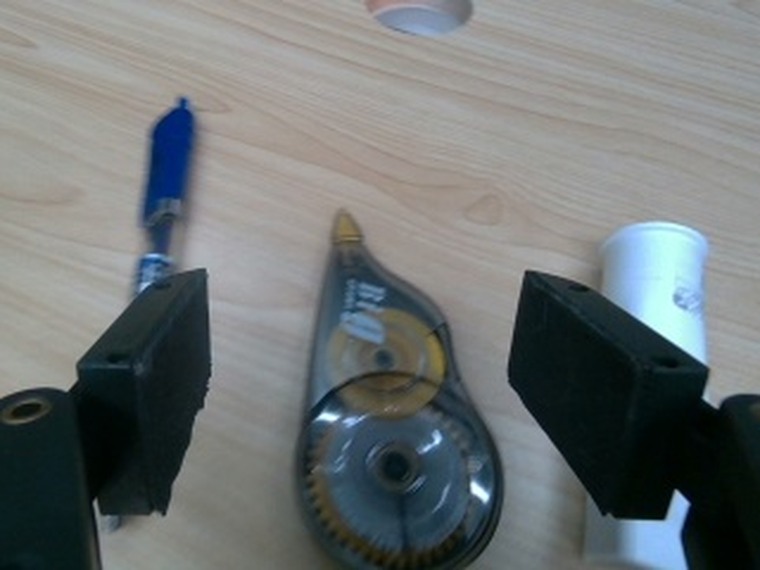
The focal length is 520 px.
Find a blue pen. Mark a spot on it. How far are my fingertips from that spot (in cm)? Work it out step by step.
Where the fingertips would meet: at (350, 324), depth ≈ 11.2 cm
Blue pen: at (172, 129), depth ≈ 18.4 cm
Forward = object depth − fingertip depth = 18.4 − 11.2 = 7.2 cm
Right of the fingertips ≈ -5.8 cm
Down from the fingertips ≈ -6.4 cm
Total distance = √(forward² + right² + down²) = √(7.2² + (-5.8)² + (-6.4)²) = 11.2 cm
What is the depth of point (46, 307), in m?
0.157
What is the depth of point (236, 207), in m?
0.177
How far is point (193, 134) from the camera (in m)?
0.189
